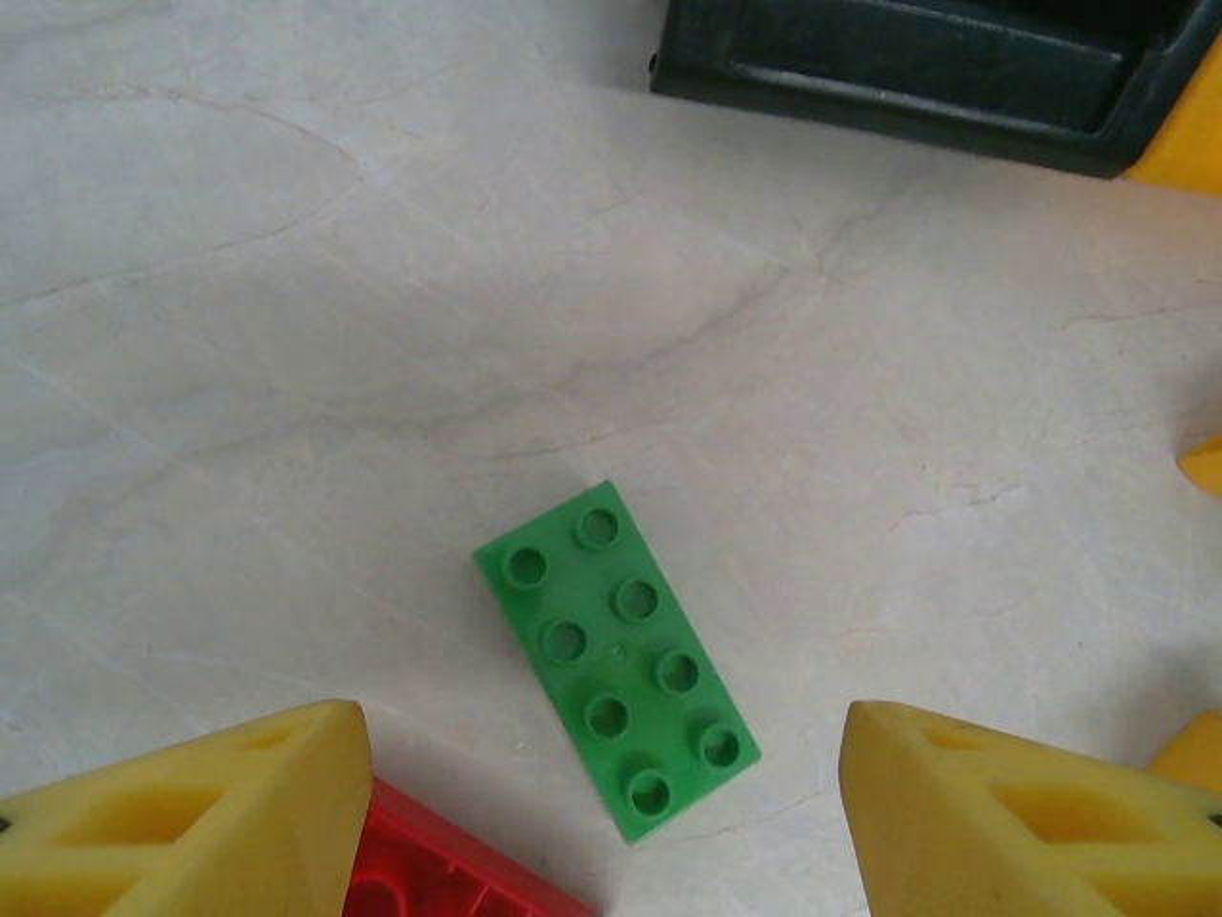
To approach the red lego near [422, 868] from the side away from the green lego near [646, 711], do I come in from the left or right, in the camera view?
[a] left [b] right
a
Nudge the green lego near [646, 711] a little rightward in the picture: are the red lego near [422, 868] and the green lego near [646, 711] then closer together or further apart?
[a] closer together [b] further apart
b
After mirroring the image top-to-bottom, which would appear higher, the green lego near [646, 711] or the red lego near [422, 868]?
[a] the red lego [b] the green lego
a
